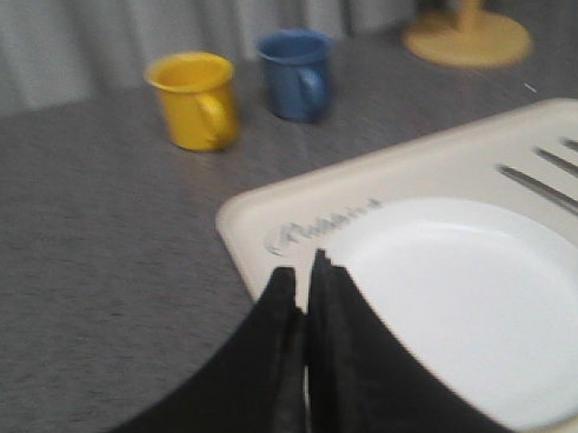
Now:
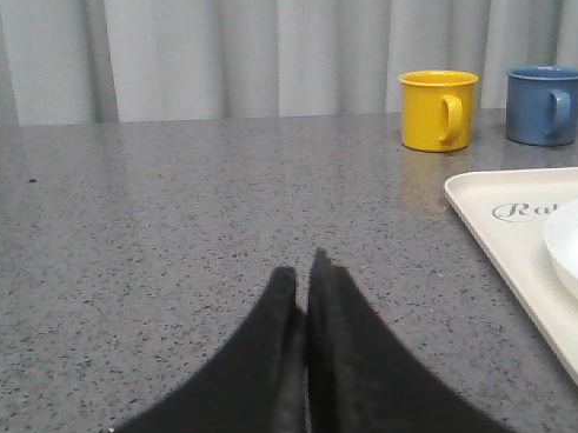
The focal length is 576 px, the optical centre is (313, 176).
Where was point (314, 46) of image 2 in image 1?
[49, 32]
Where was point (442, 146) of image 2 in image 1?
[213, 145]
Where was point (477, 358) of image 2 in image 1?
out of view
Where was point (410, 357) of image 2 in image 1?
on the gripper
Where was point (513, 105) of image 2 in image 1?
[273, 84]
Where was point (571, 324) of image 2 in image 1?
hidden
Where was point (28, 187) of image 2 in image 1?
out of view
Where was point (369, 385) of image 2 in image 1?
on the gripper
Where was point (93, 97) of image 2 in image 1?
out of view
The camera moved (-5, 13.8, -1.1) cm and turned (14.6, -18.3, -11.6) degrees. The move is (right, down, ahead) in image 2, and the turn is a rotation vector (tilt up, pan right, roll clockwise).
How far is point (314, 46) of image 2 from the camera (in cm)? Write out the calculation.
In image 1: (49, 32)
Lens distortion: small
Without the rotation = (49, 32) rotated by (-14.6, 18.3, 11.6) degrees = (270, 160)
Parallax in y = 160 − 46 = 114 px
Pixels from centre = 160 − 176 = -16 px
Depth = (focal length × move down − pixels from centre × move ahead) ÷ parallax = (576 × 13.8 − (-16) × (-1.1)) ÷ 114 = (7948.8 − 17.6) ÷ 114 = 7931.2 ÷ 114 = 69.6 cm
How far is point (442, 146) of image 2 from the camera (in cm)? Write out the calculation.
In image 1: (213, 145)
Lens distortion: small
Without the rotation = (213, 145) rotated by (-14.6, 18.3, 11.6) degrees = (391, 293)
Parallax in y = 293 − 146 = 147 px
Pixels from centre = 293 − 176 = 117 px
Depth = (focal length × move down − pixels from centre × move ahead) ÷ parallax = (576 × 13.8 − 117 × (-1.1)) ÷ 147 = (7948.8 − (-128.7)) ÷ 147 = 8077.5 ÷ 147 = 54.9 cm
